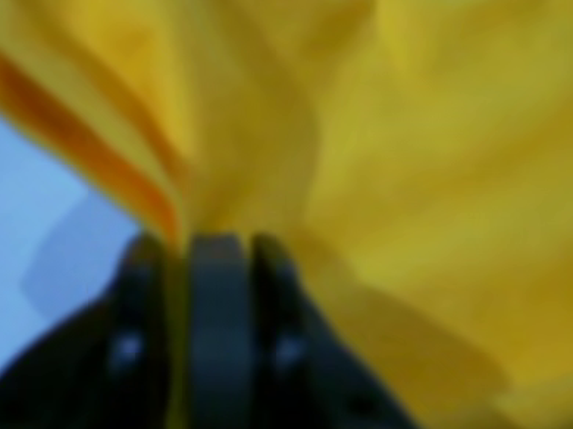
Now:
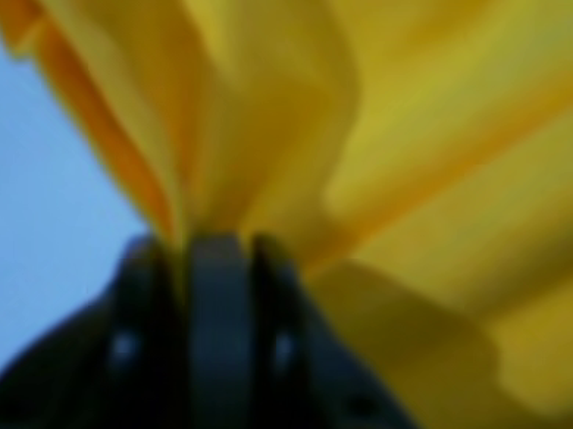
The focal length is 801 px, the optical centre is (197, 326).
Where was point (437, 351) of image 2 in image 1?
out of view
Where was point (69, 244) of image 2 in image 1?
out of view
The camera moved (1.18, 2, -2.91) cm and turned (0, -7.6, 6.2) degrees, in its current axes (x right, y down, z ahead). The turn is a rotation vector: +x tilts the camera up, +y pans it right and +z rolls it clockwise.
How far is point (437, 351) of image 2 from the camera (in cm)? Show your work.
Match in image 1: out of view, so can't triangulate
Estimated depth ≈ 16.6 cm
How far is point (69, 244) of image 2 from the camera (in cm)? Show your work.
Match in image 1: out of view, so can't triangulate
Estimated depth ≈ 27.8 cm
